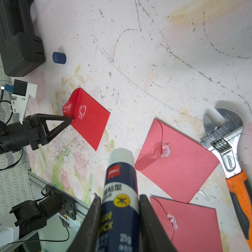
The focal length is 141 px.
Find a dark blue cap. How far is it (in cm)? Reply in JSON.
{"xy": [59, 57], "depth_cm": 35.7}
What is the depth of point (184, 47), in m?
0.201
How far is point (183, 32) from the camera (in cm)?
19.9
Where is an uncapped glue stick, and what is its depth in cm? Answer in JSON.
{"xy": [120, 174], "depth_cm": 9.7}
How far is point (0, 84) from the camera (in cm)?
64.5
